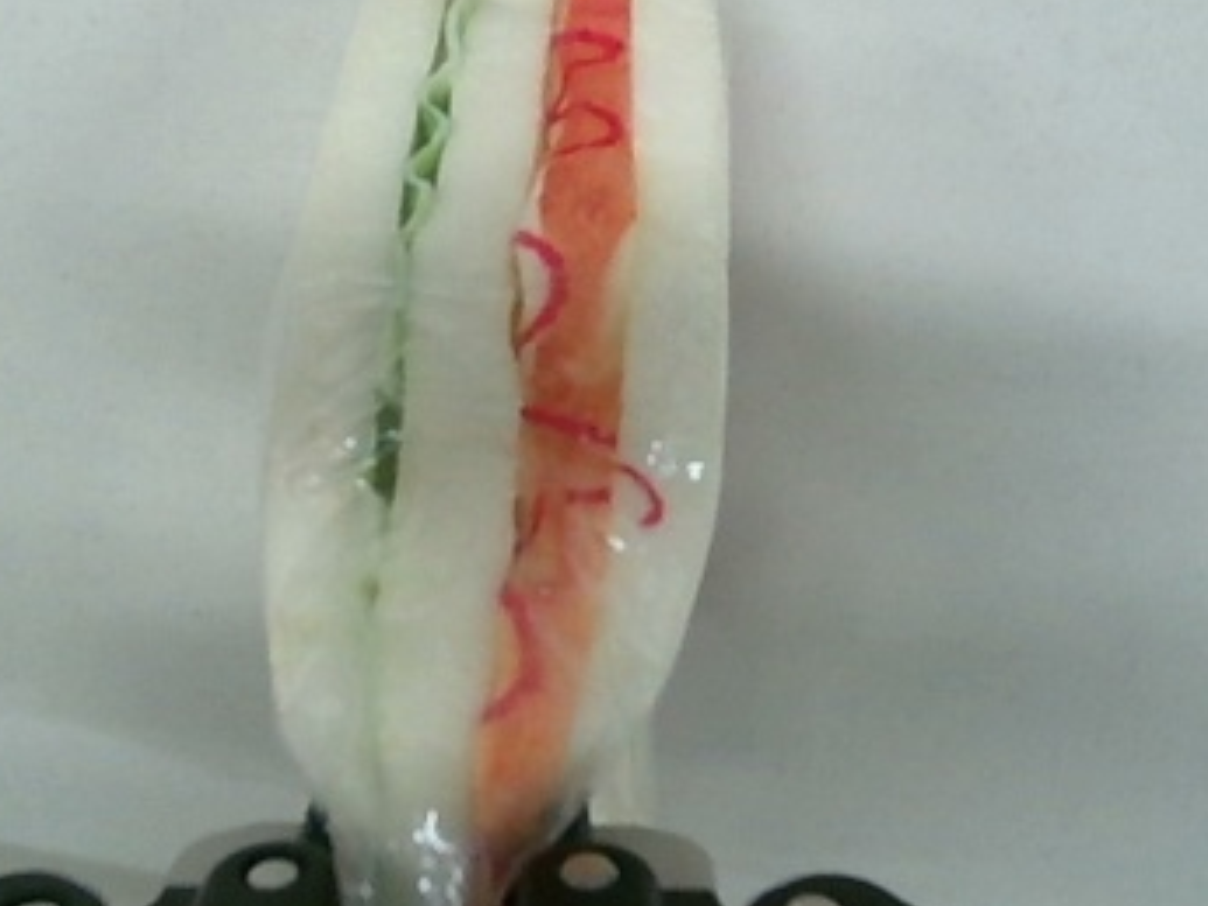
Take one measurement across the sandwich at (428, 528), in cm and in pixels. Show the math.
True span ≈ 4.7 cm
Edge pixels: (266, 525), (714, 536)
Apparent span = √((714 − 266)² + (536 − 525)²) = 448 px
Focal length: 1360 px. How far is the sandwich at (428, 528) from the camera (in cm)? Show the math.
Distance = focal length × true span ÷ apparent span = 1360 × 4.7 ÷ 448 = 14.3 cm
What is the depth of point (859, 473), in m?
0.244
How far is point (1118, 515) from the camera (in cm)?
24.7
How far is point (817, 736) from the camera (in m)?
0.256
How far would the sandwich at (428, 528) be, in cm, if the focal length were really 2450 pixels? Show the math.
Distance = focal length × true span ÷ apparent span = 2450 × 4.7 ÷ 448 = 25.7 cm
